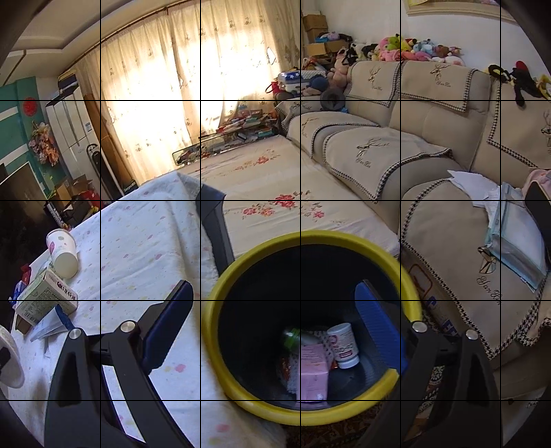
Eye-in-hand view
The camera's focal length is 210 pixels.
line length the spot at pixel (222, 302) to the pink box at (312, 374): 142 millimetres
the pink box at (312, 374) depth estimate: 209 millimetres
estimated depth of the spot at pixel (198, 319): 200 millimetres
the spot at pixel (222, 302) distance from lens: 231 millimetres
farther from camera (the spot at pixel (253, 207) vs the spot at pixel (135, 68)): the spot at pixel (135, 68)
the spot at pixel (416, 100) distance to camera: 938 millimetres
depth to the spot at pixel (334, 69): 1710 millimetres
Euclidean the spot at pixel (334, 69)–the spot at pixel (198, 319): 2400 millimetres
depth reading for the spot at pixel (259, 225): 1070 millimetres
